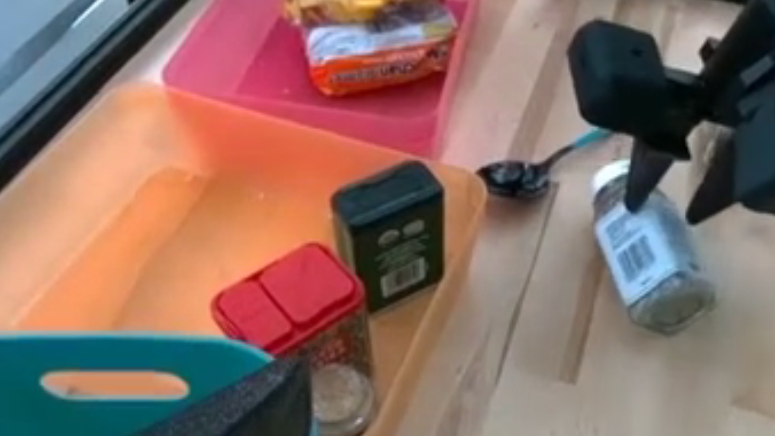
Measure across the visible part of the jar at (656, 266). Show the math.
True size ≈ 11.3 cm
Endpoints: (614, 164), (681, 327)
Apparent size = √((681 - 614)² + (327 - 164)²) = 176 px
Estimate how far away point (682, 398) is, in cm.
42.7
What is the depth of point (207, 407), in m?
0.085
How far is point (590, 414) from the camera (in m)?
0.417
